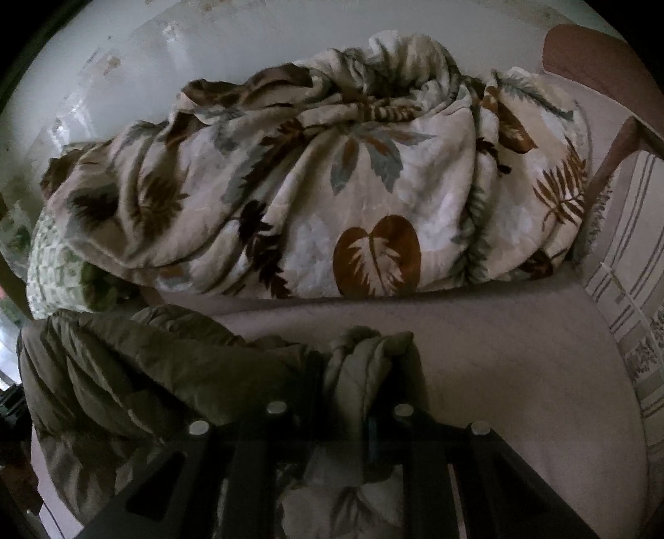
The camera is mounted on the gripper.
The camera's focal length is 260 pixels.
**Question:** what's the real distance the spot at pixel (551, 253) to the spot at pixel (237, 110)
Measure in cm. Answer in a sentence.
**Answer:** The distance of the spot at pixel (551, 253) from the spot at pixel (237, 110) is about 49 cm.

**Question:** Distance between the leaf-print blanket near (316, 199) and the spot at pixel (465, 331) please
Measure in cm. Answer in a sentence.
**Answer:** The estimated distance from the spot at pixel (465, 331) to the leaf-print blanket near (316, 199) is 25 cm.

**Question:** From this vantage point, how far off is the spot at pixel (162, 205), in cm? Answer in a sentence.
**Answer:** In camera coordinates, the spot at pixel (162, 205) has a depth of 29 cm.

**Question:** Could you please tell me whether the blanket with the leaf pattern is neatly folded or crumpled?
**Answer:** Crumpled and bunched up

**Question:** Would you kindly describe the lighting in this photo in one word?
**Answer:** Dim

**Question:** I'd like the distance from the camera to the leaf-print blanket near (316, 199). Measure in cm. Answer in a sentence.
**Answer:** The camera sees the leaf-print blanket near (316, 199) at a depth of 29 cm.

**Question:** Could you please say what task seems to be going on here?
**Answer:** Handling or tidying soft fabric items

